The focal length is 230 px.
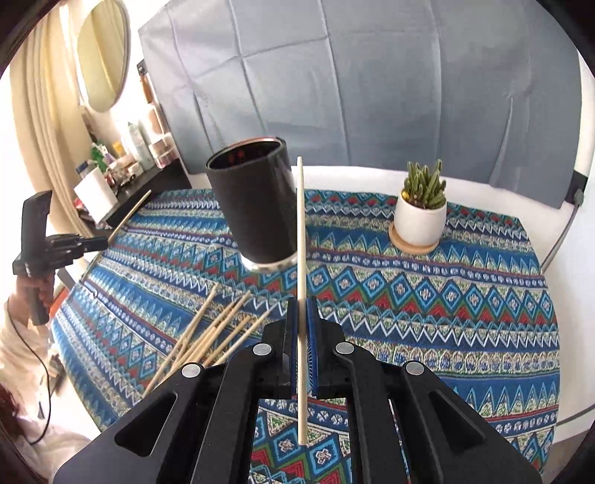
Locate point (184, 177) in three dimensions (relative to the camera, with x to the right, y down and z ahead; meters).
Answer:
(-0.413, -0.259, 0.747)

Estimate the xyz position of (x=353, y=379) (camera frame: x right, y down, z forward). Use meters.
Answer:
(0.018, 0.041, 0.062)

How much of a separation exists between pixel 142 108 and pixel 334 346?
914mm

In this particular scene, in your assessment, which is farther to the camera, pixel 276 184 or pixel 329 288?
pixel 329 288

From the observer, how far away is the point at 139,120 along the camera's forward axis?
624 mm

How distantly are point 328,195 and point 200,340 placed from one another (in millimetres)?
339

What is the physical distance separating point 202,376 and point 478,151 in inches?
21.25

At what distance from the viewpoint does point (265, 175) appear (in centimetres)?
24.1

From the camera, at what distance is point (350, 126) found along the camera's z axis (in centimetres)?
42.5

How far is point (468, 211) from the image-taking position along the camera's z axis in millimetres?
330

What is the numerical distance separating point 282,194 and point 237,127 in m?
0.390

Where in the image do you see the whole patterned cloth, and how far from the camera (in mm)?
[446,297], 238 mm

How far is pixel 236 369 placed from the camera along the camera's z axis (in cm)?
6.7

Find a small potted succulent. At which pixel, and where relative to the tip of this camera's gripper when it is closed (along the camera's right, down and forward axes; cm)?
(421,208), offset (16.4, -8.8, 13.8)

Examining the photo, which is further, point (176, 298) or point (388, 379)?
point (176, 298)

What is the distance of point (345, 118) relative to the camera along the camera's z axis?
41.8cm

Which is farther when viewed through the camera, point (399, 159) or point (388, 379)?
point (399, 159)

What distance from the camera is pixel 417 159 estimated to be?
412mm

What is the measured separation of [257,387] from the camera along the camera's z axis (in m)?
0.065
